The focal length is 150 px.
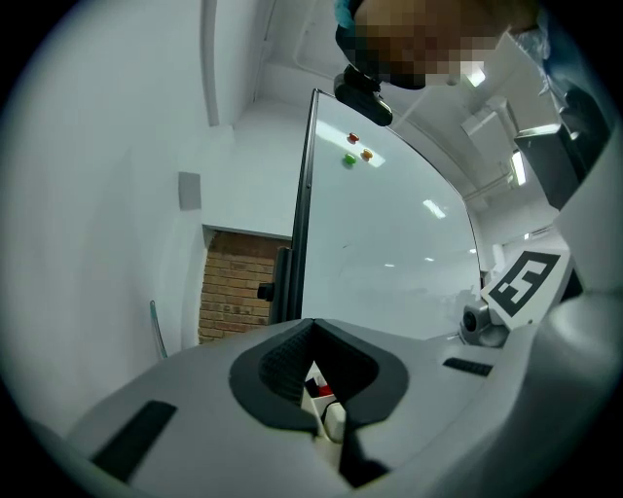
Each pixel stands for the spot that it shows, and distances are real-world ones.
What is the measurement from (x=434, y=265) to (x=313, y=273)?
0.352m

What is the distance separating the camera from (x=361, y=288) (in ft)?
0.735

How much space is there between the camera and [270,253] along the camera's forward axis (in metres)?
1.017

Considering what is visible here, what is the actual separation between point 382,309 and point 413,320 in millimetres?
104

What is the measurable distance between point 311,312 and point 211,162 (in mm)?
1034

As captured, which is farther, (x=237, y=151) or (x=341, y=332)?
(x=237, y=151)

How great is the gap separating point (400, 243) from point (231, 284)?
96.2 centimetres

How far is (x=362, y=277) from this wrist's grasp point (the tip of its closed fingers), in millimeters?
141

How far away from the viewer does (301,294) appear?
7.27 inches

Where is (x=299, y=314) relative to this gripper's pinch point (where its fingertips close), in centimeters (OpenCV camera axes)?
(-2.4, 3.0, 6.7)

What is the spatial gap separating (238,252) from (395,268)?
954 mm

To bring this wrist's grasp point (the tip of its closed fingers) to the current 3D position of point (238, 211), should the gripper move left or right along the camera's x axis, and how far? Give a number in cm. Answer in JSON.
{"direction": "left", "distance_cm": 48.0}

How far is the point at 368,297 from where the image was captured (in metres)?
0.225

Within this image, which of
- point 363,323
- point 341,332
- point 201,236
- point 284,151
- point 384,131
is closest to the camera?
point 341,332

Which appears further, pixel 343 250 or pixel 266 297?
pixel 343 250

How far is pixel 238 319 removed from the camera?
2.737 ft

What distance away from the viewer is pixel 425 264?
0.311 meters

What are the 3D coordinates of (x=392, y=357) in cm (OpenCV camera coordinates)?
(3.4, 4.6, 5.0)

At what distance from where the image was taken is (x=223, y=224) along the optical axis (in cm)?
82.8

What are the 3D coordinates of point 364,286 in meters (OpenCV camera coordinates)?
(0.085, 0.061, 0.227)

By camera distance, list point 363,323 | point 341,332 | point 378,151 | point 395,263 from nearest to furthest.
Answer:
point 341,332 → point 363,323 → point 395,263 → point 378,151

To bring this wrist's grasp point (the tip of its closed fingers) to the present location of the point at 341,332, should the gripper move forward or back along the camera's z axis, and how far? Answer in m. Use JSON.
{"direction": "back", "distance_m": 0.028}

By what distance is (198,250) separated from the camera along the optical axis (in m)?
0.761

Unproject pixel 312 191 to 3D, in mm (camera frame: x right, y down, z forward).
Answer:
(1, -95, 231)

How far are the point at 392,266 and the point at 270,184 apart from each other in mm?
994

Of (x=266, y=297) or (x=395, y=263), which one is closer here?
(x=266, y=297)

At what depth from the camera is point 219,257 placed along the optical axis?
0.892 metres
